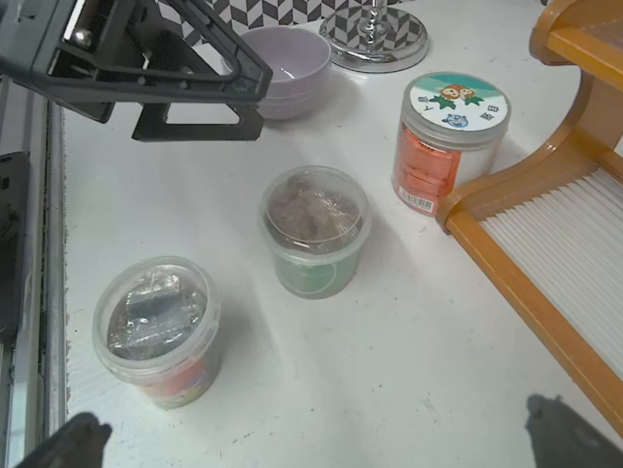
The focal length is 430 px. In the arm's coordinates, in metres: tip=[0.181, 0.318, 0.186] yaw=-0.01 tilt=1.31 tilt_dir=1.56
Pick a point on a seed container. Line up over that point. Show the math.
Seed container: pixel (314, 233)
Where the gripper would land: below the image
Gap right in the image ≈ 0.016 m
Gap up in the image ≈ 0.151 m
Image right, in the arm's axes = (cos(yaw), sin(yaw)) = (cos(-0.01), sin(-0.01)) = (1.000, -0.010)
Image up, in the arm's axes = (-sin(yaw), cos(yaw)) = (0.010, 1.000)
Move = gap right * image right + gap up * image up = 0.016 * (1.000, -0.010) + 0.151 * (0.010, 1.000) = (0.018, 0.151) m
Target = tip + move = (0.181, 0.318) + (0.018, 0.151) = (0.199, 0.469) m
Distance to move = sqrt(0.018^2 + 0.151^2) = 0.152 m
Lined up before the move (within 0.02 m)? 0.152 >= 0.02, so no
